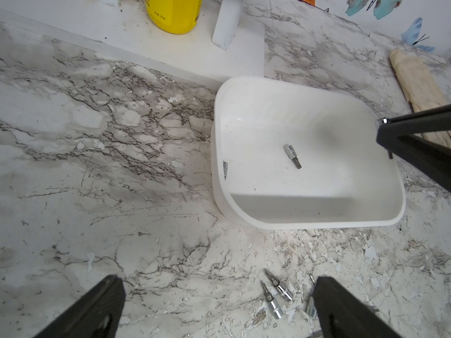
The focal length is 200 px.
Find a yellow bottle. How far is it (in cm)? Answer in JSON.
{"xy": [173, 2], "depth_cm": 24.4}
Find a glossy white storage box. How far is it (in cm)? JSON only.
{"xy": [345, 190], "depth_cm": 30.7}
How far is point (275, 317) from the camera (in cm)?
22.1
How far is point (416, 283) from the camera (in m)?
0.29
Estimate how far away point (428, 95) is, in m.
0.45
